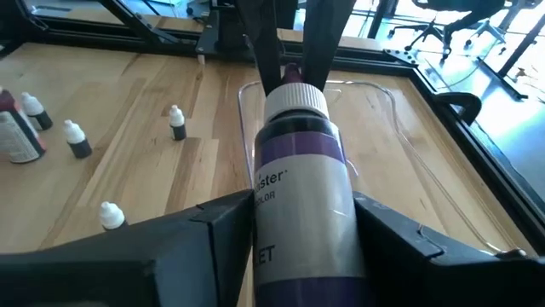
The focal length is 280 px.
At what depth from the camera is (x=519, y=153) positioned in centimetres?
182.2

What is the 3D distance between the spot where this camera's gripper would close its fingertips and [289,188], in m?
0.02

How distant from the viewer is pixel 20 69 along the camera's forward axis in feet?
1.39

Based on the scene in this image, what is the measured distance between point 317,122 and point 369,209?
1.46 inches

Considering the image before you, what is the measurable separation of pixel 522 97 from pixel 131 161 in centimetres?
313.7

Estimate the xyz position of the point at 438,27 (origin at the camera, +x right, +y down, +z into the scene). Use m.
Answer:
(1.689, -1.325, 2.872)

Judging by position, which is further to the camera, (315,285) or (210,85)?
(210,85)

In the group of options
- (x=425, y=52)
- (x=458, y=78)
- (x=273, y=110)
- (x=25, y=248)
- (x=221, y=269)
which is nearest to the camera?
(x=221, y=269)

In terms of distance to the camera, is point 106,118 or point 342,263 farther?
point 106,118

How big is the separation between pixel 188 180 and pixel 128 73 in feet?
0.84

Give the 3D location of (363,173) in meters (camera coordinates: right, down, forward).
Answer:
(0.112, 0.025, 0.361)

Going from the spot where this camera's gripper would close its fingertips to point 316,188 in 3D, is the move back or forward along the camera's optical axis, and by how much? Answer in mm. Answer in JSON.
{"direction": "back", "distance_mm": 21}

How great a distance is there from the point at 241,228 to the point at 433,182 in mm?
356

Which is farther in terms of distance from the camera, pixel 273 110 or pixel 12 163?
pixel 12 163

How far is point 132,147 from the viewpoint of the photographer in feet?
1.12

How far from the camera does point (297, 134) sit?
0.10 metres

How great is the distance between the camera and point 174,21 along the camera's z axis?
0.60m

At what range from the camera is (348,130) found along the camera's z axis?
16.52 inches

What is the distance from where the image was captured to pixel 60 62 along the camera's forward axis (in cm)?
45.2

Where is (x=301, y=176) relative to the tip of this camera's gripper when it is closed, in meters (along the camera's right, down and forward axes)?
(-0.003, -0.011, -0.018)

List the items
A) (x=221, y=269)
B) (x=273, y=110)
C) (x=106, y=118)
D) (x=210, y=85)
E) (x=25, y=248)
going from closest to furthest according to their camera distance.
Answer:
(x=221, y=269), (x=273, y=110), (x=25, y=248), (x=106, y=118), (x=210, y=85)

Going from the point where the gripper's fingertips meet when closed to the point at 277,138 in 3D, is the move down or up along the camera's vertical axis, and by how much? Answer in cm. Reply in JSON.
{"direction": "up", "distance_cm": 2.4}

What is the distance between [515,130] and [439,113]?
2126mm

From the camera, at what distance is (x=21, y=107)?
36.6cm

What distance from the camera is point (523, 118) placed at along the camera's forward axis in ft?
7.02

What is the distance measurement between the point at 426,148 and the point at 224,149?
0.29 m

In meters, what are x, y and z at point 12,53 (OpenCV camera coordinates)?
(-0.437, -0.166, 0.453)
